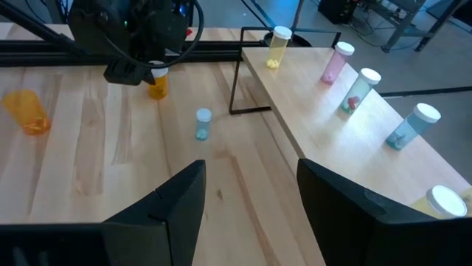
Q: To shift a zoomed-in viewing window from the yellowish bottle at (282, 32) over to the white cap at (425, 111), would the window move right or left?
[A] right
[B] left
A: [A] right
Q: Which direction, left or right, do you sweep the white cap at (425, 111) to get it farther from the gripper, as the camera sees it?
[A] right
[B] left
A: [A] right
Q: Looking from the bottom of the picture upward, is the yellowish bottle at (282, 32) seen later than the white cap at (425, 111)?
[A] yes
[B] no
A: [A] yes
Q: If the gripper pulled the pink bottle at (343, 49) sideways toward itself, which way would the pink bottle at (343, 49) slide, right or left, from the camera's view?
[A] left
[B] right
A: [A] left
